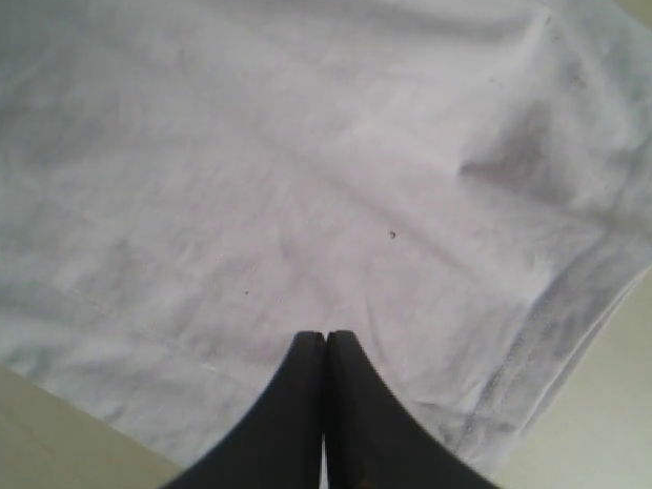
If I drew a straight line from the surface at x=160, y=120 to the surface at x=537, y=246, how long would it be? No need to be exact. 6 inches.
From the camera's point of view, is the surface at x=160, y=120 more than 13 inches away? No.
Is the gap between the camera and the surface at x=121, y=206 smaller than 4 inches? No.
